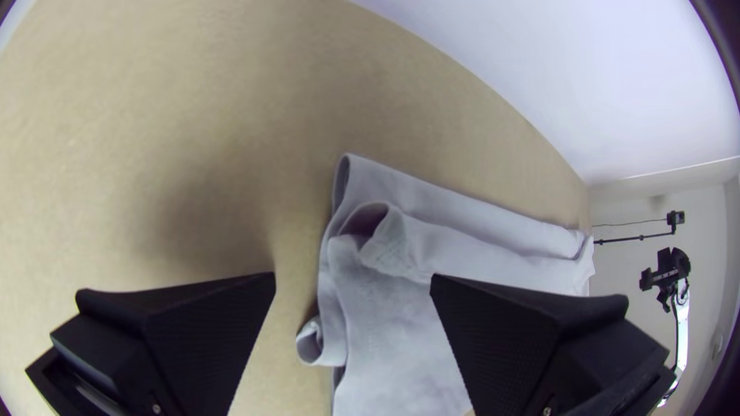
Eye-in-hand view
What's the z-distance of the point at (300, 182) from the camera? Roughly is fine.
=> From where the picture was taken, the point at (300, 182) is about 5in away.
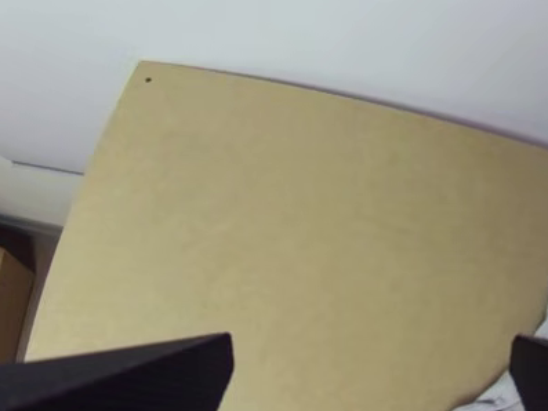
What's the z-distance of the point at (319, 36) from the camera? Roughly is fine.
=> From where the picture was taken, the point at (319, 36) is about 18in away.
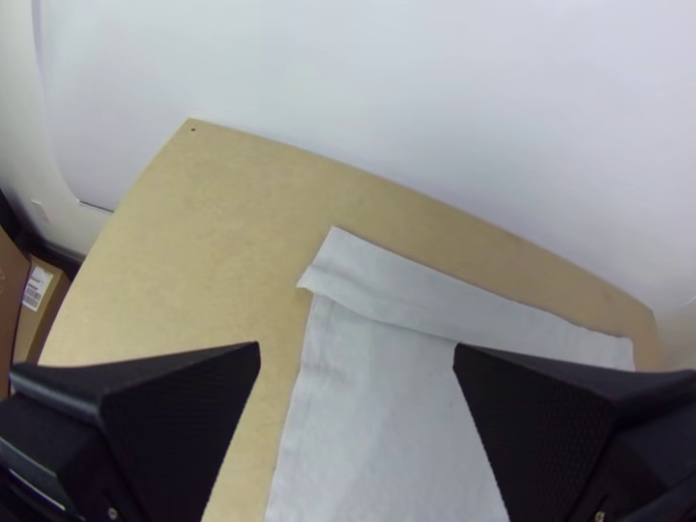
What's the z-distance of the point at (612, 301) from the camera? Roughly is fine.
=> From where the picture was taken, the point at (612, 301) is about 23in away.
